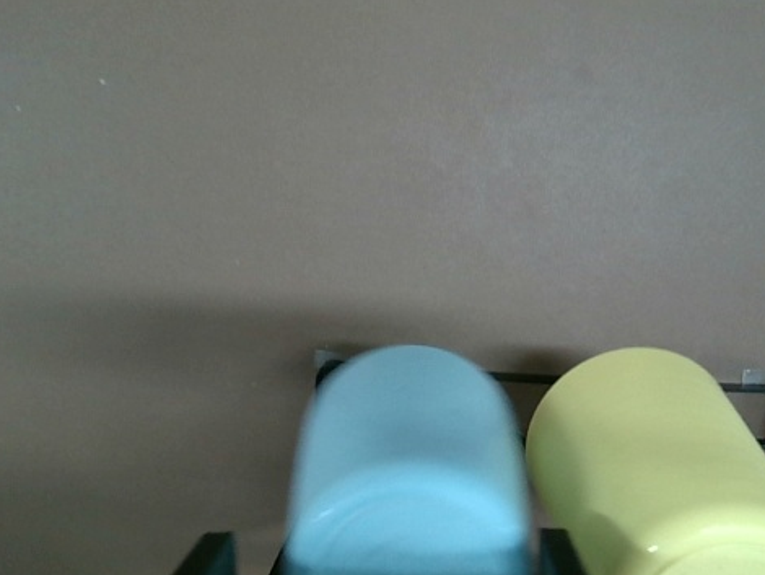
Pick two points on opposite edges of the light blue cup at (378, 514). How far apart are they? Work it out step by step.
True size ≈ 5.7 cm
Edges: (288, 514), (529, 514)
Size in the image = 529 - 288 = 241 px
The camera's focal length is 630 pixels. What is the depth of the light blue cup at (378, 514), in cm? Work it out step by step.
Depth = focal length * true size / size in the image = 630 * 5.7 / 241 = 14.9 cm
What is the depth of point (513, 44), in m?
0.29
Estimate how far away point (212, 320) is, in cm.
30.0
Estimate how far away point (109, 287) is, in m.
0.30
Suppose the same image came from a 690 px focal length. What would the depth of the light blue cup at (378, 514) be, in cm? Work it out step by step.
Depth = focal length * true size / size in the image = 690 * 5.7 / 241 = 16.3 cm
